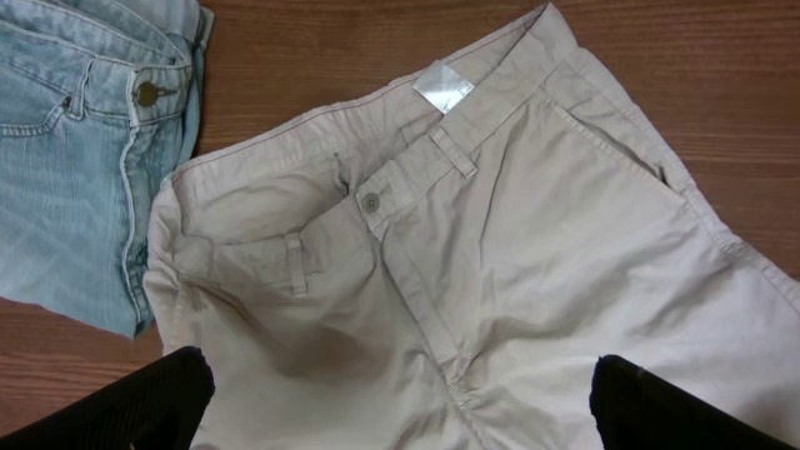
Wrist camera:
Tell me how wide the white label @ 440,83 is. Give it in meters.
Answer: around 0.04 m
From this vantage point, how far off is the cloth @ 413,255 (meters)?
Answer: around 0.36 m
